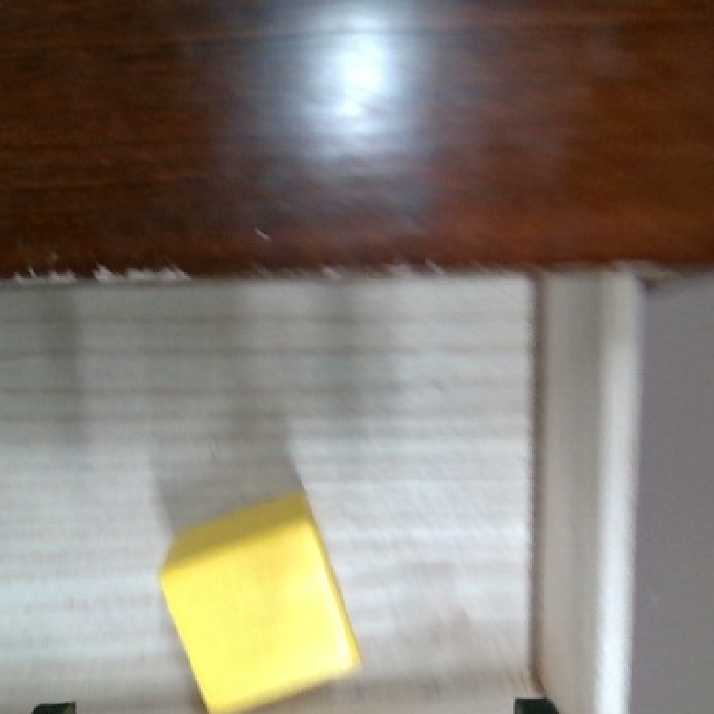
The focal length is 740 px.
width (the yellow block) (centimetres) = 5
